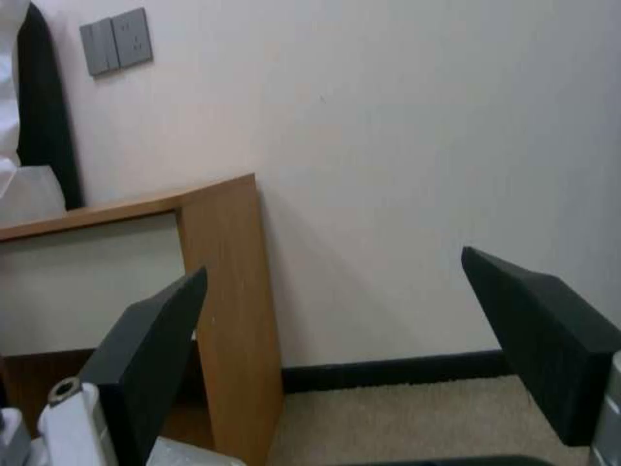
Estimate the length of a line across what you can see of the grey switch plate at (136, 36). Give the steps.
Physical size: about 8.4 cm
Edge pixels: (115, 40), (148, 34)
Apparent size = sqrt((148 - 115)^2 + (40 - 34)^2) = 34 px
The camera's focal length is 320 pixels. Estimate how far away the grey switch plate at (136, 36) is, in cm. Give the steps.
Distance from the camera = focal length * physical size / apparent size = 320 * 8.4 / 34 = 79.1 cm
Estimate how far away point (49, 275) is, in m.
0.492
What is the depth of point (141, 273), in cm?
46.9
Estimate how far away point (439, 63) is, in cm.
67.2
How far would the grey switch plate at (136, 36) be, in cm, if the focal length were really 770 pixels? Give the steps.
Distance from the camera = focal length * physical size / apparent size = 770 * 8.4 / 34 = 190.2 cm
